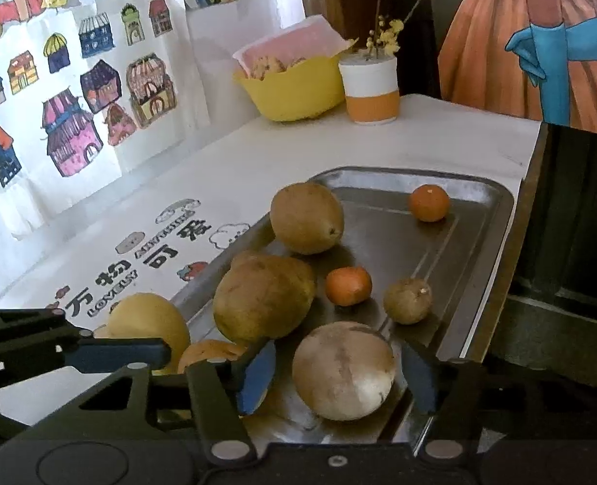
How far is the metal tray located at (480, 233) from where the picture was taken, in inches? Around 9.8 inches.
Where in the image can you see a pale round fruit? (344, 371)
What's the z-distance of point (287, 240) from the camera, in inches? Roughly 10.9 inches.
